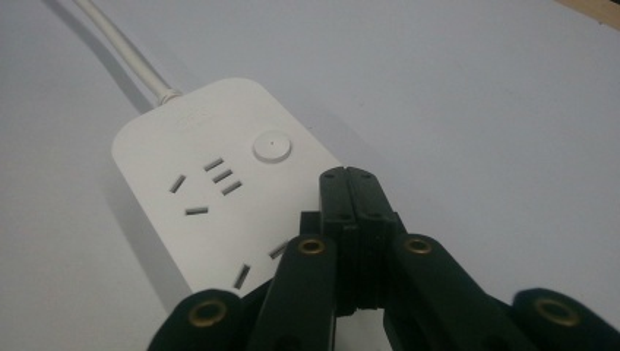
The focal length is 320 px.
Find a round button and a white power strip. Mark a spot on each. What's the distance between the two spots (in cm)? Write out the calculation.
Round button: pixel (272, 142), depth ≈ 12.5 cm
White power strip: pixel (220, 160), depth ≈ 12.1 cm
Gap across the image ≈ 2.1 cm
Depth gap = 12.5 − 12.1 = 0.4 cm
Straight-line distance = √(gap across the image² + depth gap²) = √(2.1² + 0.4²) = 2.1 cm
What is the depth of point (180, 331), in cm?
5.2
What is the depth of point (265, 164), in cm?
12.1
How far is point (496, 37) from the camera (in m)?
0.232
